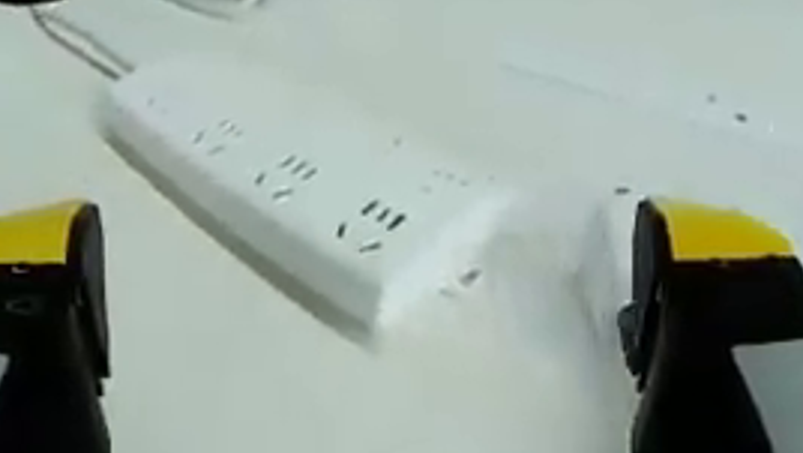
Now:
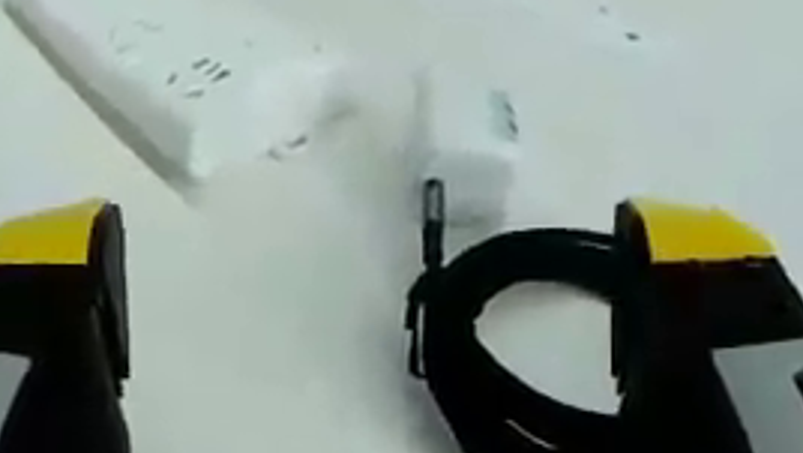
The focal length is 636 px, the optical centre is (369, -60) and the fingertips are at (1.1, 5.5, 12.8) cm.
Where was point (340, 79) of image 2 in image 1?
[511, 213]
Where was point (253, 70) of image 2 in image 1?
[426, 212]
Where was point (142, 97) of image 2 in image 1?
[307, 248]
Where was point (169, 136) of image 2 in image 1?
[346, 290]
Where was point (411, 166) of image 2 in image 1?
[587, 289]
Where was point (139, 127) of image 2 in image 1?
[302, 279]
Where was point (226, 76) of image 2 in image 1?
[401, 222]
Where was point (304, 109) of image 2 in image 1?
[477, 245]
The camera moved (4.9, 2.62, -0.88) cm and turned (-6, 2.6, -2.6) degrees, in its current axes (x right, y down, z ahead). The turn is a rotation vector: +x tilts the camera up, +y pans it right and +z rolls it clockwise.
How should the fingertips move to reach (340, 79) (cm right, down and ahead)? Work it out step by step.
In image 1: (511, 213)
Lens distortion: too large to triangulate
Depth: about 25.9 cm
Right of the camera = (x - centre x) * depth / focal length = (340 - 369) * 25.9 / 636 = -1.2 cm
Down from the camera = (y - centre y) * depth / focal length = (79 - (-60)) * 25.9 / 636 = 5.7 cm
Offset = (right, down, depth) - fingertips = (-1.2, 5.7, 25.9) - (1.1, 5.5, 12.8) = (-2.3, 0.2, 13.1) cm
Would the fingertips close on that exact spot? no
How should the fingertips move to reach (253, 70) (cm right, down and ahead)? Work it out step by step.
In image 1: (426, 212)
Lens distortion: noticeable, but triangulation still works here
Corrected for the turn = (426, 212) rotated by (6, -2.6, 2.6) degrees = (385, 137)
Disparity in x = 385 - 253 = 132 px
Pixels from centre = 385 - 369 = 16 px
Depth = (focal length * move right - pixels from centre * move ahead) / disparity = (636 * 4.9 - 16 * (-0.88)) / 132 = (3116.4 - (-14.08)) / 132 = 3130.48 / 132 = 23.7 cm
Right of the camera: about -4.4 cm
Down from the camera: about 5.0 cm
Offset = (right, down, depth) - fingertips = (-4.4, 5.0, 23.7) - (1.1, 5.5, 12.8) = (-5.5, -0.5, 10.9) cm
Would the fingertips close on that exact spot? no
